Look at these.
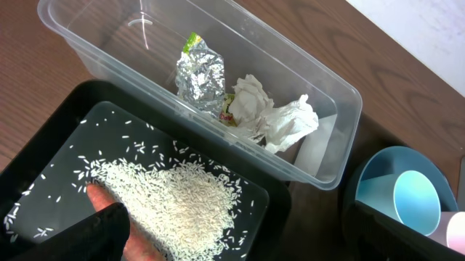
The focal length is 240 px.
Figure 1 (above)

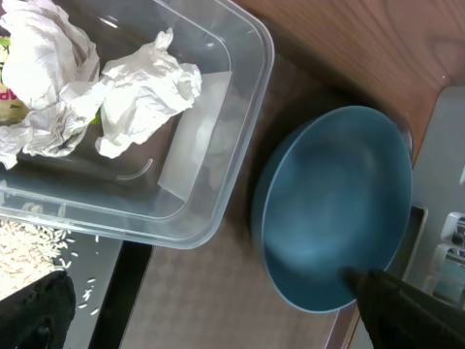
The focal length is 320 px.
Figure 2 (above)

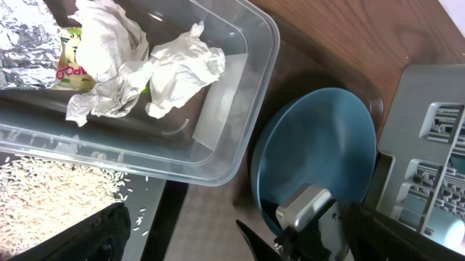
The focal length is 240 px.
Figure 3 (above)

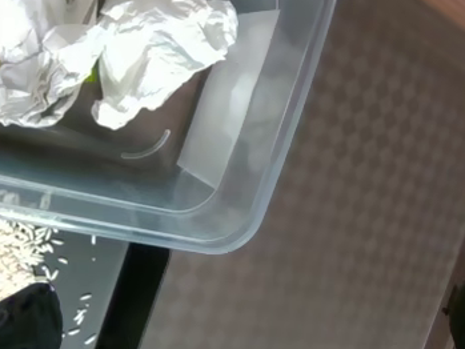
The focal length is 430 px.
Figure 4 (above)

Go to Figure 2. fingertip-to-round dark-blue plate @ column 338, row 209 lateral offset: 0.144 m right
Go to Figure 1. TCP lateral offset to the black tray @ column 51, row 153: 0.190 m left
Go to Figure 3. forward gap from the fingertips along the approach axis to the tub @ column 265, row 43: 0.121 m
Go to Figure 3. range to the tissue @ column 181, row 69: 0.184 m
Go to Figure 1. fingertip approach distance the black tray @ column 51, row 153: 0.137 m
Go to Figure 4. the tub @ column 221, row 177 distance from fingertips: 0.111 m
